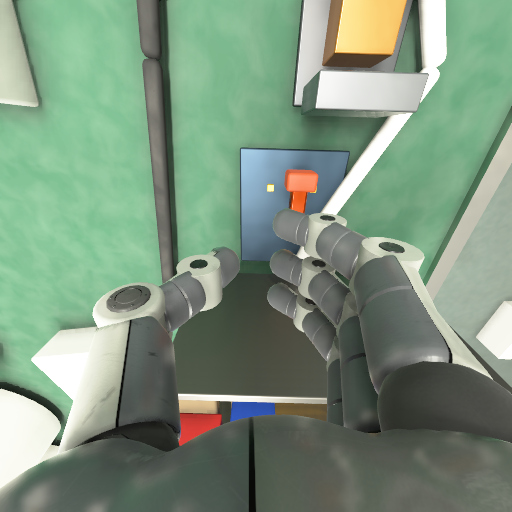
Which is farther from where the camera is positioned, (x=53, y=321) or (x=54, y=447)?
(x=54, y=447)

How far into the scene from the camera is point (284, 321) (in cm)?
26.2

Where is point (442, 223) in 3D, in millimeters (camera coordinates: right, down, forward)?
(320, -56, 368)

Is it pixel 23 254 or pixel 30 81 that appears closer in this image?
pixel 30 81

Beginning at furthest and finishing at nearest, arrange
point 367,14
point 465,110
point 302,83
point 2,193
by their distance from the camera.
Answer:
point 2,193 > point 465,110 > point 302,83 > point 367,14

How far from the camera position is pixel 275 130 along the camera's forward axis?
30.3 cm

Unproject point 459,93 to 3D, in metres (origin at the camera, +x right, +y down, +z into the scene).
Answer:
(0.265, -0.212, 0.280)

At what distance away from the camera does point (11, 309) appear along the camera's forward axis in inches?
18.90

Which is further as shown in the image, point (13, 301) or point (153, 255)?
point (13, 301)

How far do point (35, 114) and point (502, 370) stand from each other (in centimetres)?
298.9

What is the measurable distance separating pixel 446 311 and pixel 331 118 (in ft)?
5.75

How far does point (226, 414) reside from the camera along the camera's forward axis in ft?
1.12

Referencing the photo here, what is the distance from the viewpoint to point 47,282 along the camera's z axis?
1.448 feet

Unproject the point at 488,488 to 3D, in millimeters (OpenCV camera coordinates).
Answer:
(28, 28, 25)

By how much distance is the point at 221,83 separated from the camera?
0.28 metres

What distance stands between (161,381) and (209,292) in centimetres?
6.0

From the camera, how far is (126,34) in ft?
0.84

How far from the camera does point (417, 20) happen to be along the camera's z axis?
0.25 metres

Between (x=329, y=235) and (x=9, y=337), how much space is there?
794 millimetres

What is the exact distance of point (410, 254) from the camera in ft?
0.28

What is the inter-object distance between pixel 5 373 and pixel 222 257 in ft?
2.91

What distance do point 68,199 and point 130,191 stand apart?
4.24 inches

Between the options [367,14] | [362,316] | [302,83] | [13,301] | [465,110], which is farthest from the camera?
[13,301]
